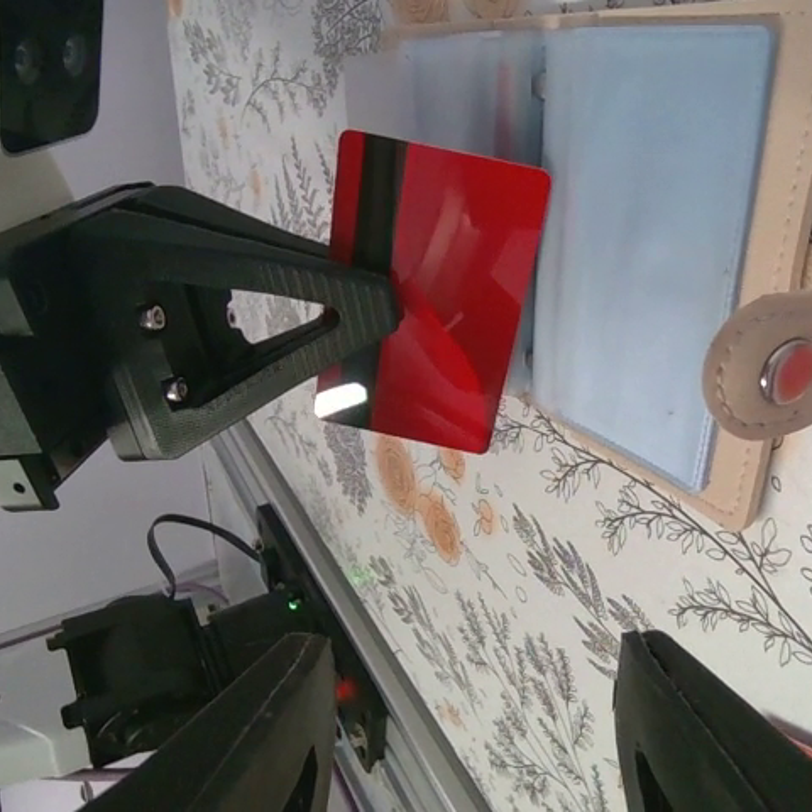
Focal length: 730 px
Along the line the hand is pointing, how far ahead of the fingertips does the red credit card located at (440, 288) lie? Answer: 11.9 cm.
Work out how much the end effector should move sideways and vertically to point at the red credit card located at (440, 288). Answer: 1.3 cm left; 1.8 cm up.
